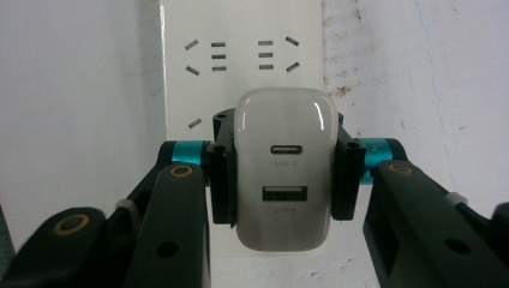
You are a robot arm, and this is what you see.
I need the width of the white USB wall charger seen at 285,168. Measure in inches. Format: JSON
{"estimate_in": 1.3}
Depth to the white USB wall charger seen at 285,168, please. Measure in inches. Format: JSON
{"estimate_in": 3.6}
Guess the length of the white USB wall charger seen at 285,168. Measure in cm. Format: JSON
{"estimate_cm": 6.0}
